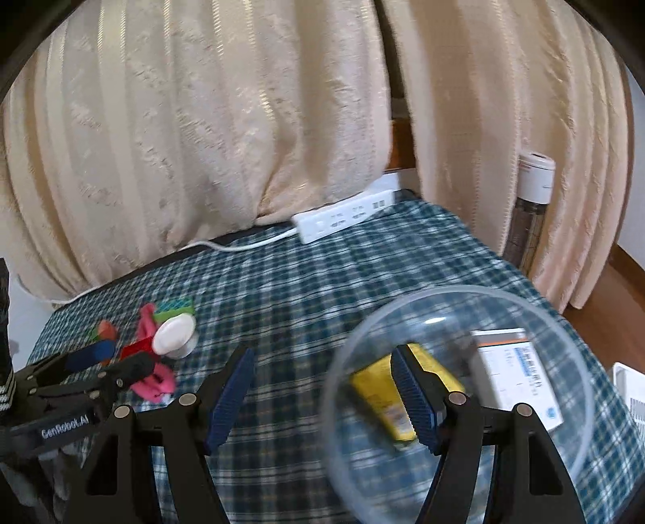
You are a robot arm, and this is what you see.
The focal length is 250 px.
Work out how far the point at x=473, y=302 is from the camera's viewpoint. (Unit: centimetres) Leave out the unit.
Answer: 22.1
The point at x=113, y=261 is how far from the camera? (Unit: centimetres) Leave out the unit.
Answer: 45.7
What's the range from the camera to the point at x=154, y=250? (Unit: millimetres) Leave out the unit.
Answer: 473
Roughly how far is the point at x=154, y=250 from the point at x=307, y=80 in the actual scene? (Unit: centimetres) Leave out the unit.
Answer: 47.8
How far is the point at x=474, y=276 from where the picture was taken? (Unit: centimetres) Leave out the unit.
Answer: 26.6
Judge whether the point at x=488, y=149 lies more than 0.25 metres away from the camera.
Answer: yes
